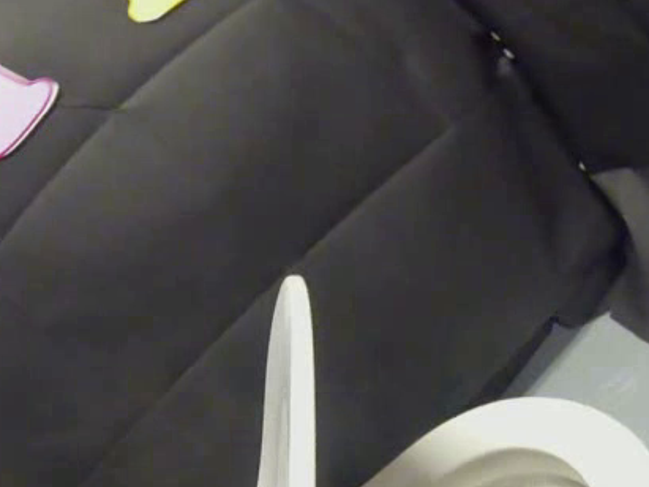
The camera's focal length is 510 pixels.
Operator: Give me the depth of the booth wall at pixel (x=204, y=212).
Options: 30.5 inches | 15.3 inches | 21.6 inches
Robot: 30.5 inches
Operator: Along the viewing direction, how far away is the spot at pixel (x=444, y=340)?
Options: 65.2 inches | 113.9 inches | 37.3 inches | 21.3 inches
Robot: 37.3 inches
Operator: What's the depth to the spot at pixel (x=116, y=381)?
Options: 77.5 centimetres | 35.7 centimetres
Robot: 77.5 centimetres
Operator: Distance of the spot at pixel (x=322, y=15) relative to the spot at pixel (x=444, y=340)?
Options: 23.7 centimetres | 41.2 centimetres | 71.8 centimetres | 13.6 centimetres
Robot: 71.8 centimetres
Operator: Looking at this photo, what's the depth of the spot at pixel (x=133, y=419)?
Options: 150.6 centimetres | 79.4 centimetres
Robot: 79.4 centimetres
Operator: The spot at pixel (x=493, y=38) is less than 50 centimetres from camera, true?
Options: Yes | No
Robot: No
